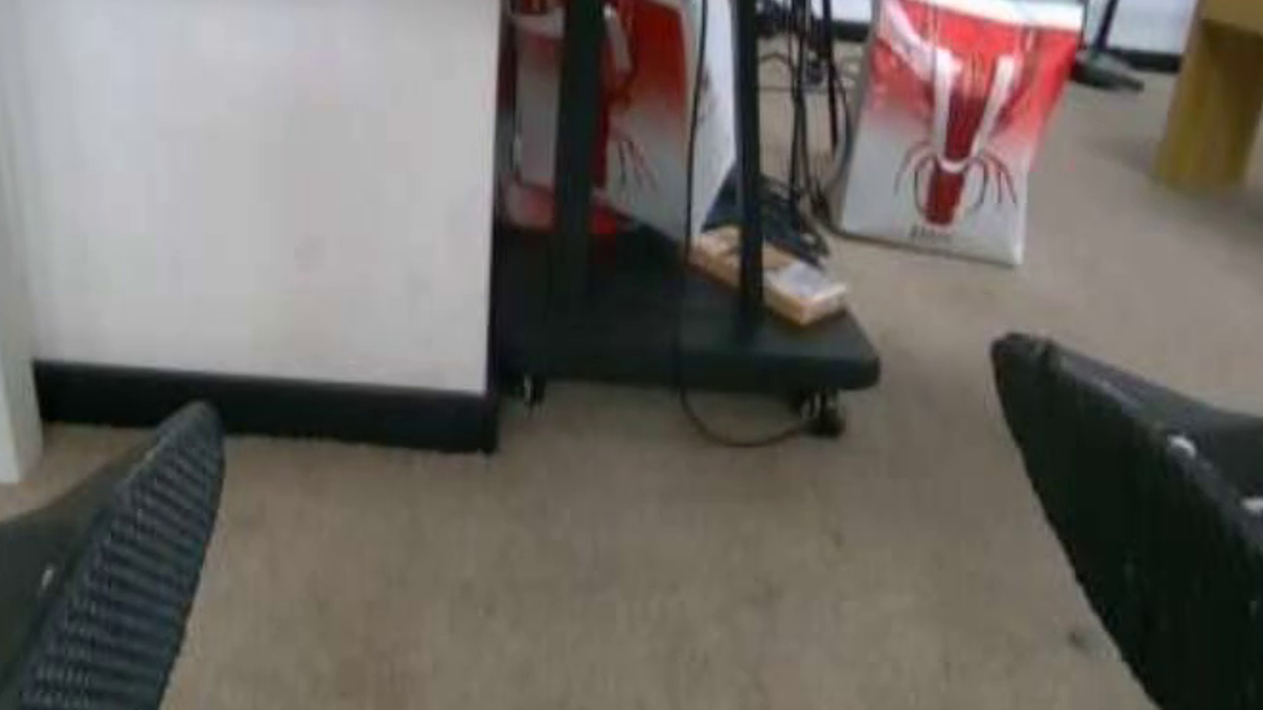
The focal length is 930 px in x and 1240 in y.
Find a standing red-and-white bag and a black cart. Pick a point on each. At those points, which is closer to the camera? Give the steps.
Standing red-and-white bag: pixel (963, 123), depth ≈ 137.8 cm
Black cart: pixel (676, 330), depth ≈ 98.9 cm
Depths: 98.9 < 137.8
Answer: black cart
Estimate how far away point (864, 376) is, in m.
0.977
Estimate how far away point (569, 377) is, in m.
1.049
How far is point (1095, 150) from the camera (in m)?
2.069
